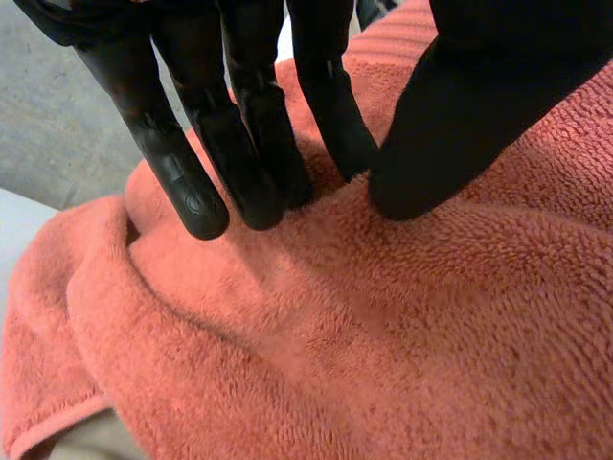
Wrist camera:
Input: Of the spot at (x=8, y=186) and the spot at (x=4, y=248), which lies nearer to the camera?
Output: the spot at (x=4, y=248)
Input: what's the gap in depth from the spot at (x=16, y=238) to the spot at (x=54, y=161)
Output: 8.2 cm
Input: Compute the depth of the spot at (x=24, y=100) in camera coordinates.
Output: 45.7 cm
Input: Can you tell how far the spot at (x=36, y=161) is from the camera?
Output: 48.6 cm
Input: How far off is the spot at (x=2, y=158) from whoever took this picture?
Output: 46.9 cm
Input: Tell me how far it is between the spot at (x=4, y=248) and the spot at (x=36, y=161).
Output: 15.3 cm
